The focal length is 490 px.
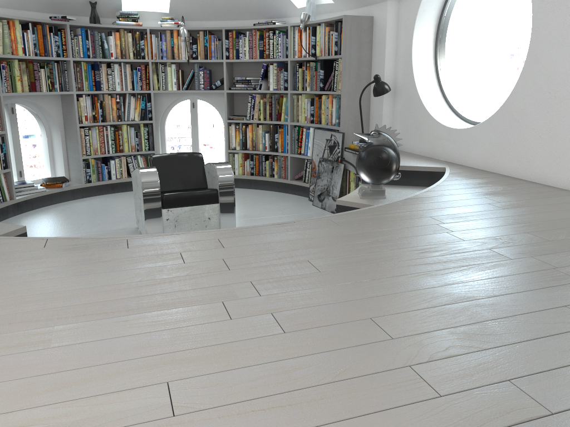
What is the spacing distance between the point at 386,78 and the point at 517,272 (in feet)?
11.7

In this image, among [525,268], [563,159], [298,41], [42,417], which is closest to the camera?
[42,417]

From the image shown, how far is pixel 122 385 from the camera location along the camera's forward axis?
3.83 feet

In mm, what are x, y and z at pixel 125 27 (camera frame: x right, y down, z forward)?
(-1937, -2082, 5993)

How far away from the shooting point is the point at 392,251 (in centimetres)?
208

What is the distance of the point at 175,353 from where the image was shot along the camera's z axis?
1.30 metres

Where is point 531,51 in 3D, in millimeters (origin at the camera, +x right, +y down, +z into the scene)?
(1717, -1028, 3439)

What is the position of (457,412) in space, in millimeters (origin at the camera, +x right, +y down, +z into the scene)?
(374, 464, 1070)

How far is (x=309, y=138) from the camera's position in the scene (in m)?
5.92

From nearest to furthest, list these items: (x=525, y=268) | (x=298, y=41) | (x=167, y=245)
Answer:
(x=525, y=268)
(x=167, y=245)
(x=298, y=41)

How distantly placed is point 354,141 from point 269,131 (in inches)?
67.7

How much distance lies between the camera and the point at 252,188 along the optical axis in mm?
6532

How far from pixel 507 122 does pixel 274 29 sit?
133 inches

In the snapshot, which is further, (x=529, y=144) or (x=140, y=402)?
(x=529, y=144)

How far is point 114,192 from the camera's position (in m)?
6.31

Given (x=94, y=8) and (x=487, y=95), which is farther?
(x=487, y=95)

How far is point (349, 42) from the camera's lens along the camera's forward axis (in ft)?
16.8

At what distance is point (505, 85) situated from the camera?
2134cm

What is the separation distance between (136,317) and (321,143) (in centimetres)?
433

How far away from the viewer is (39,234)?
15.2 ft

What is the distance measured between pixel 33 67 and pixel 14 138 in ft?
14.5

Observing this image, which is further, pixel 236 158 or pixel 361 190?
pixel 236 158

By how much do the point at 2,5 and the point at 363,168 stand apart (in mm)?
4361
